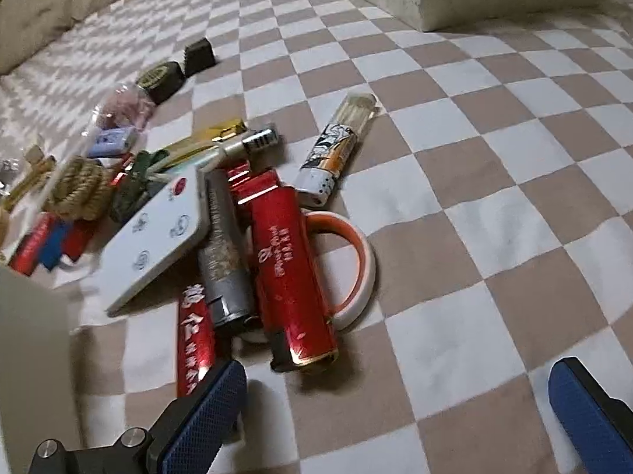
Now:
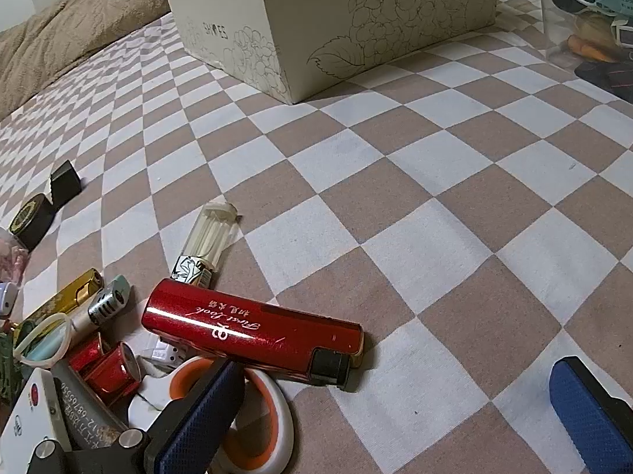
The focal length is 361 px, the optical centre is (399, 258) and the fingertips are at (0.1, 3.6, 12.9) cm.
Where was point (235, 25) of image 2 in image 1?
out of view
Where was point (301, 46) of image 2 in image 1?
out of view
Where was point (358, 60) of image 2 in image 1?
[482, 9]
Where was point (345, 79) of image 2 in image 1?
[469, 22]
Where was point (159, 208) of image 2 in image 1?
[306, 84]
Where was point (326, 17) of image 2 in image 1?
out of view
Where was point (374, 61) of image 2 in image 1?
[494, 13]
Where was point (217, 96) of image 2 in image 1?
[352, 12]
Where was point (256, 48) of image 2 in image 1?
out of view
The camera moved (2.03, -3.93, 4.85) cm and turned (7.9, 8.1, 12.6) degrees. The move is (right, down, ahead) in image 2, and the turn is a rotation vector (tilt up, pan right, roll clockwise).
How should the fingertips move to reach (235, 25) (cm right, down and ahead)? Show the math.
Same point in image 1: out of view, so can't triangulate
Estimated depth: about 21.1 cm
Right of the camera: about -12.4 cm
Down from the camera: about -17.6 cm
From the fingertips = (right, down, depth) - fingertips = (-12.4, -17.6, 21.1) - (0.1, 3.6, 12.9) = (-12.5, -21.2, 8.2) cm
Between the fingers? no
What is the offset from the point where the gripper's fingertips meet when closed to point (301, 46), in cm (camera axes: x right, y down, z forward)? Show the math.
Same point in image 1: out of view, so can't triangulate
Estimated depth: about 20.6 cm
Right of the camera: about -6.6 cm
Down from the camera: about -14.2 cm
From the fingertips = (right, down, depth) - fingertips = (-6.6, -14.2, 20.6) - (0.1, 3.6, 12.9) = (-6.7, -17.8, 7.7) cm
Between the fingers? no
